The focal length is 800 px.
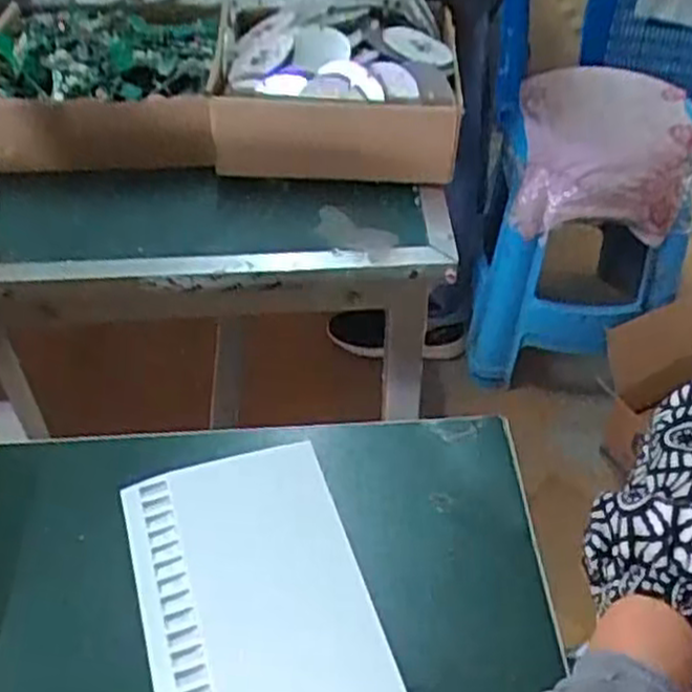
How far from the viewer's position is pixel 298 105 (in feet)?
2.062

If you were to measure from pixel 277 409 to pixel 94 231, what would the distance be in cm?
22.8

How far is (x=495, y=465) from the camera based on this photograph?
0.465 metres

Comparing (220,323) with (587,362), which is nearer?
(220,323)

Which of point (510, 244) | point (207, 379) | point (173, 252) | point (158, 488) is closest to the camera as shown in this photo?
point (158, 488)

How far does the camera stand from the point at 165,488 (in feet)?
1.456

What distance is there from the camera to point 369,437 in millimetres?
476

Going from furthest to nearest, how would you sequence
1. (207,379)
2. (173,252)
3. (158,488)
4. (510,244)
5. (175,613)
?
(510,244), (207,379), (173,252), (158,488), (175,613)

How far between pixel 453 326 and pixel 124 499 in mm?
1104

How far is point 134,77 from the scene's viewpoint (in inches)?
25.73

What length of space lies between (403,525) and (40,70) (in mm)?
491

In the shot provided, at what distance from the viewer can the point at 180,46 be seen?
2.299ft

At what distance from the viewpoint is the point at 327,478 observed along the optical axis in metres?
0.454

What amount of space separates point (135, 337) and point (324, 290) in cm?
16.3

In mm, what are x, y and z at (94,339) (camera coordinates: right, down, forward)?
(-202, -5, 653)

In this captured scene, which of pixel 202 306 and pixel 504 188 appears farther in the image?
pixel 504 188

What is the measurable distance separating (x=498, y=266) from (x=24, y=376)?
3.101 feet

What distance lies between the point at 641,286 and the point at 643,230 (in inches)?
5.24

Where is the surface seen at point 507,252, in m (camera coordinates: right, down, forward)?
(0.285, -0.165, 1.413)

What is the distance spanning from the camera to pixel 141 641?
15.38 inches

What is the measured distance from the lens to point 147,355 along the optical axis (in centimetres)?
67.1

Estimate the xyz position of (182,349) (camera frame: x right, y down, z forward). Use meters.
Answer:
(-0.134, 0.003, 0.667)
